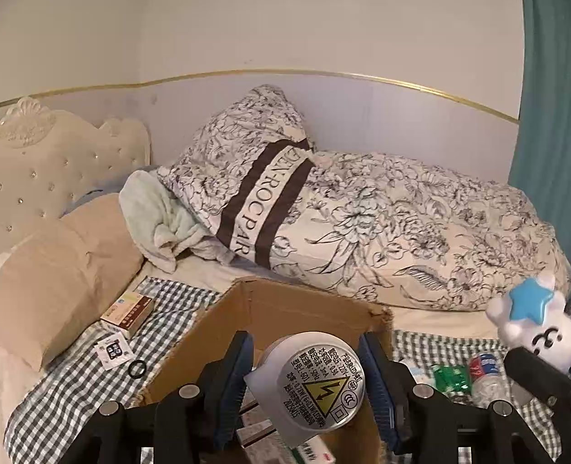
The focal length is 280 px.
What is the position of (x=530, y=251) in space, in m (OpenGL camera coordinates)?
(0.691, -0.028, -0.570)

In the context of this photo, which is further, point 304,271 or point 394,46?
point 394,46

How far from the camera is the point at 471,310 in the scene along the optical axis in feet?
1.789

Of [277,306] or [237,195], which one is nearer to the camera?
[277,306]

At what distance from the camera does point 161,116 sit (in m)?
1.460

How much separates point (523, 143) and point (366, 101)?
800 mm

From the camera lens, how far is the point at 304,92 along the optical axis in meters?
1.200

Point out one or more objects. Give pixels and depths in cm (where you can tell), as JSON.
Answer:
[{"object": "beige pillow", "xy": [42, 292]}, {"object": "black ring", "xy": [136, 368]}, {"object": "green packet", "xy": [452, 373], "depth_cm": 38.2}, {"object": "small plastic bottle", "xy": [483, 373], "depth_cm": 33.7}, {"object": "open cardboard box", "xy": [269, 305], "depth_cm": 41.5}, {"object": "red-and-white carton", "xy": [279, 462], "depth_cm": 20.0}]

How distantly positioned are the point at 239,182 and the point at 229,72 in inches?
38.23

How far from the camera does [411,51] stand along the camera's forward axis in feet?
3.207

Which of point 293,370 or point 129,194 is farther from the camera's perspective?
point 129,194

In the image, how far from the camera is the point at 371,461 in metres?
0.176

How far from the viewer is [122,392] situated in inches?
13.31

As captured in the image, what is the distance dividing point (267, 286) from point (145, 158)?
4.902 feet

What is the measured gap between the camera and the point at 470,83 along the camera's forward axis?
935 millimetres

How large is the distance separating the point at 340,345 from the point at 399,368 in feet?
0.077

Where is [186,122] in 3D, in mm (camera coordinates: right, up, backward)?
(-557, 625, -1429)

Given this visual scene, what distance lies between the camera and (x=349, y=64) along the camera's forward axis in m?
1.093
